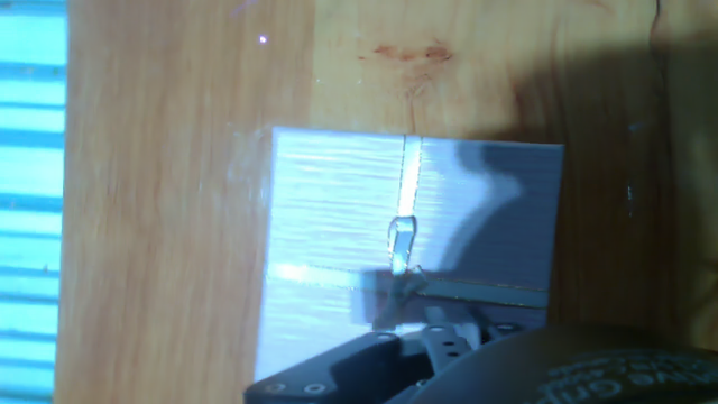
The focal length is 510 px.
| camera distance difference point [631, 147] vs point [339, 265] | 6.8 cm |
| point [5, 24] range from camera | 34.1 cm |
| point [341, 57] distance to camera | 33.6 cm |
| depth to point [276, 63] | 33.7 cm |
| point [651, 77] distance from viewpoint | 33.0 cm |
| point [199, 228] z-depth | 34.5 cm |
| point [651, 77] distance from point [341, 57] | 20.1 cm |
